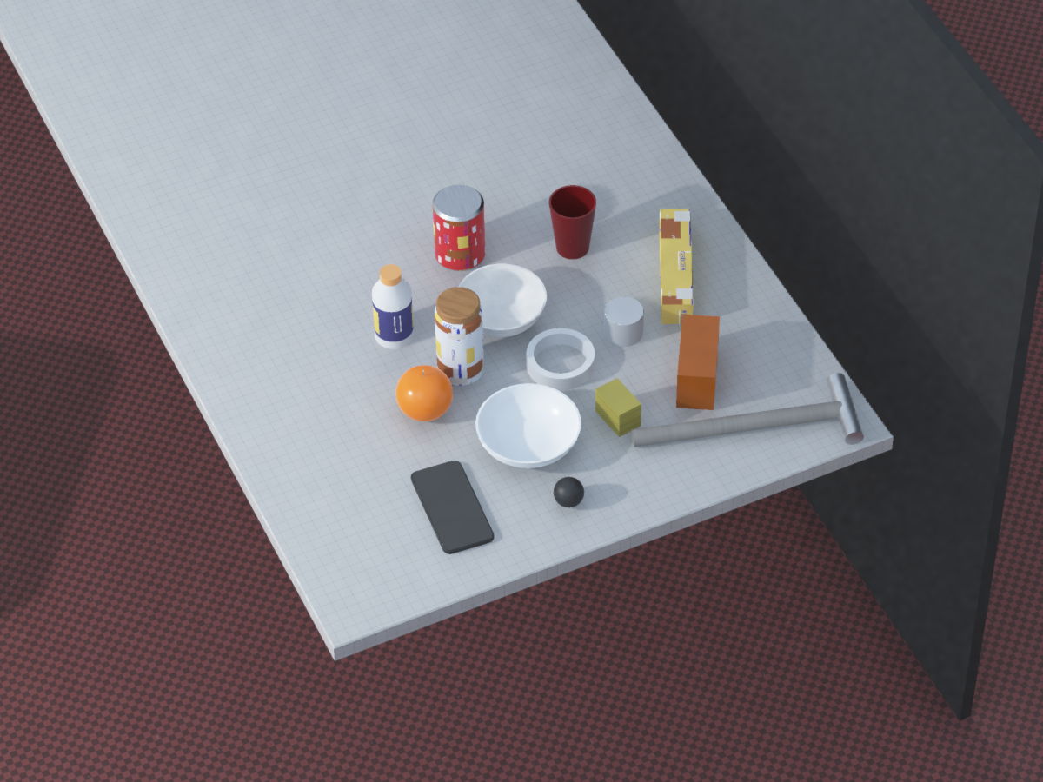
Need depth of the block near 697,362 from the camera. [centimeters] 445 centimeters
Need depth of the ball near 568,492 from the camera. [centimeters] 434 centimeters
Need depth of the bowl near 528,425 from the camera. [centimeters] 446 centimeters
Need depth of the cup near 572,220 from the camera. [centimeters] 460 centimeters
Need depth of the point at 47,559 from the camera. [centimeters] 530 centimeters
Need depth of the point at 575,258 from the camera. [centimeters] 467 centimeters
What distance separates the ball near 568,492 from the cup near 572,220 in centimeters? 46 centimeters
